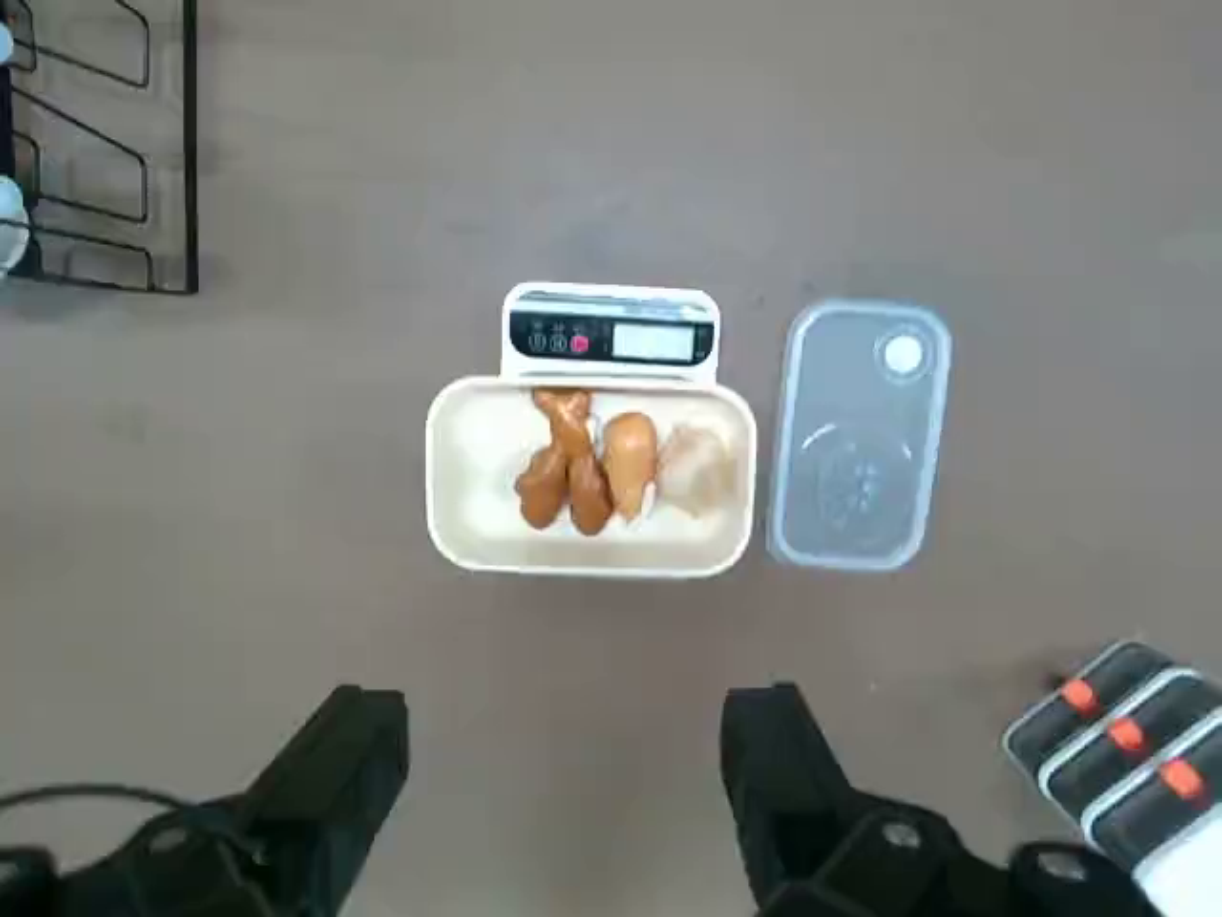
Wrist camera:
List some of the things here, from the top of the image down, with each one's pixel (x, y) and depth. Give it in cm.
black wire rack: [98, 98], 49.9 cm
clear plastic lid: [863, 394], 52.6 cm
white plastic tray: [480, 430], 50.3 cm

